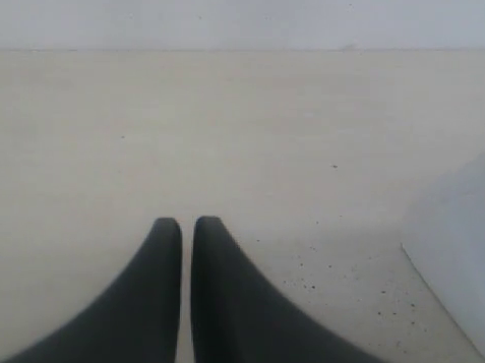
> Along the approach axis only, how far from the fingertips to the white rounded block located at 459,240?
18.6 cm.
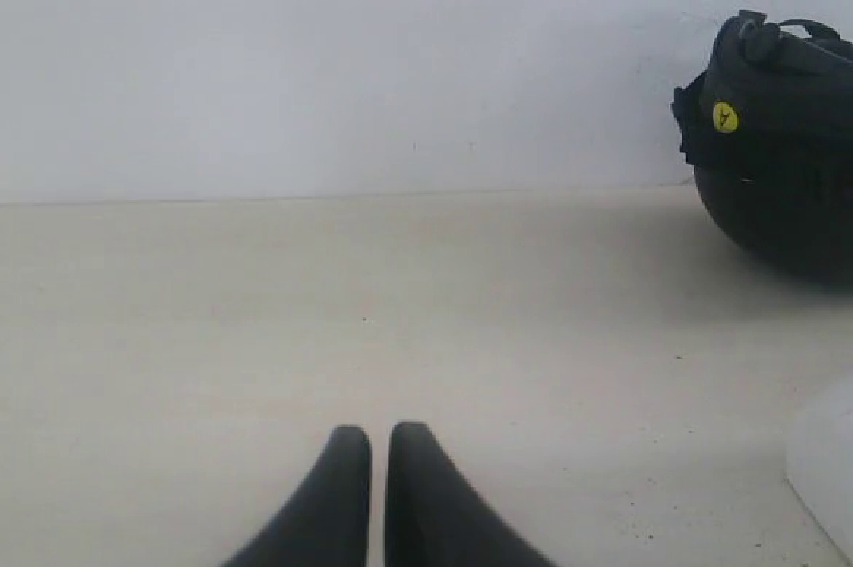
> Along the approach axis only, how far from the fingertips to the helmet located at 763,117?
35.9 cm.
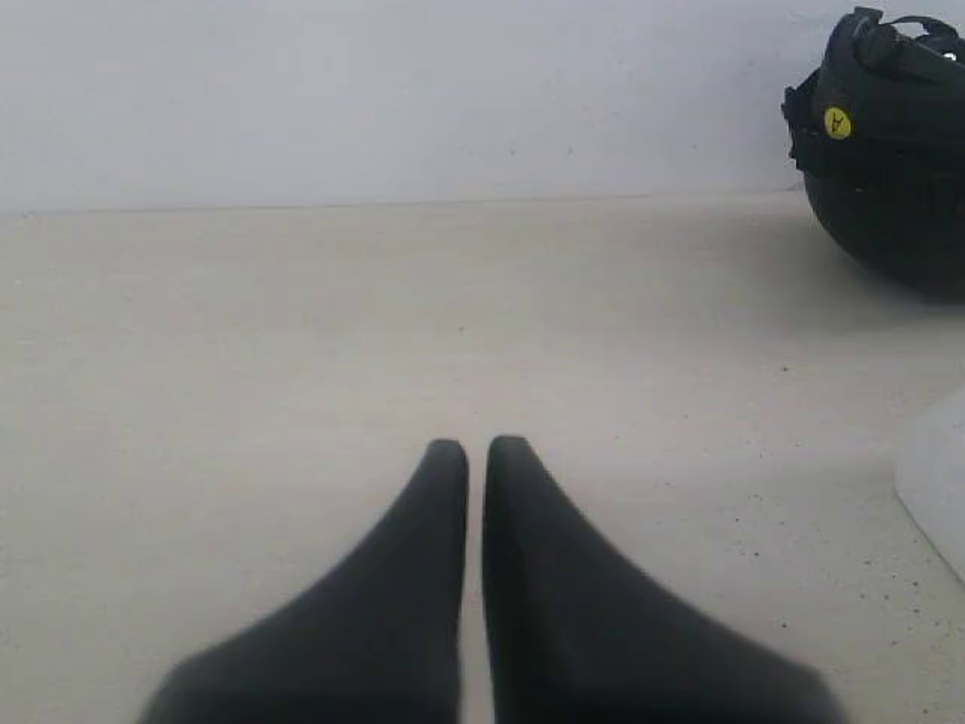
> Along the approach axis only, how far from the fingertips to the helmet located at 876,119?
35.6 cm.
